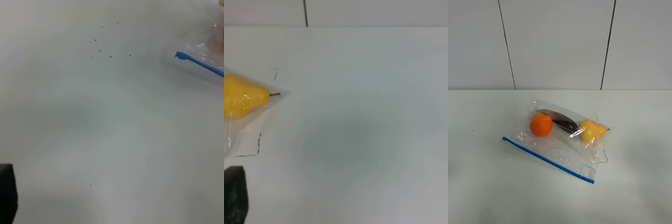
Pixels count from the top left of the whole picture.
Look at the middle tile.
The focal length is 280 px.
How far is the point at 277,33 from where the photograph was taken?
0.70 metres

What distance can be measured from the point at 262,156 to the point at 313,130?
0.09 metres

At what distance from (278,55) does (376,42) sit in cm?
22.8

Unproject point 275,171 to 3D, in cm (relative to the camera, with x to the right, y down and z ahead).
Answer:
(-9.1, 9.0, 43.3)

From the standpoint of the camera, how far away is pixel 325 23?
71.4cm

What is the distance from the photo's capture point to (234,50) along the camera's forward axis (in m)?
0.66

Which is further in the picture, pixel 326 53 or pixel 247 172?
pixel 326 53

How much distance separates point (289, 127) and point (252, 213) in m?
0.15

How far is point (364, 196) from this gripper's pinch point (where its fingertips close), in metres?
0.29

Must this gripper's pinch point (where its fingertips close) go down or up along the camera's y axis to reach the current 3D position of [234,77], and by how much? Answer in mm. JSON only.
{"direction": "up", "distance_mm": 90}

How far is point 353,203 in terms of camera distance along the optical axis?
15.37 inches

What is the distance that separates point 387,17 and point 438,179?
17.07 inches

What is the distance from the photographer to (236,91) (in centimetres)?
47.1

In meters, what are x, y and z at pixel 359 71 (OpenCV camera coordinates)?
(0.048, -0.086, 0.588)

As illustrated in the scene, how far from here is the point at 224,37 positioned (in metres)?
0.70

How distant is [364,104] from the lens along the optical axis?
520 millimetres

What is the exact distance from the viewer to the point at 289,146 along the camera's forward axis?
0.46m

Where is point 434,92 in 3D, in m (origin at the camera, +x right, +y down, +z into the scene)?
(0.187, -0.038, 0.534)

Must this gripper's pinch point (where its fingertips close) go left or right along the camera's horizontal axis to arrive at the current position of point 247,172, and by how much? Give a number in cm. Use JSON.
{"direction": "left", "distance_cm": 14.1}

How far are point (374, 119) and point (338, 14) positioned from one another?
1.071 feet

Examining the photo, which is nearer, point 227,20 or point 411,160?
point 411,160

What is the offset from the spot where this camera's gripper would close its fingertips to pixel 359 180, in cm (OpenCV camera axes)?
(2.7, 6.9, 29.5)

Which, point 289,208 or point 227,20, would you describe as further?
point 227,20

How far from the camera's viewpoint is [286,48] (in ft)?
2.15

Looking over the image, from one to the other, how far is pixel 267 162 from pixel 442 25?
0.53 meters
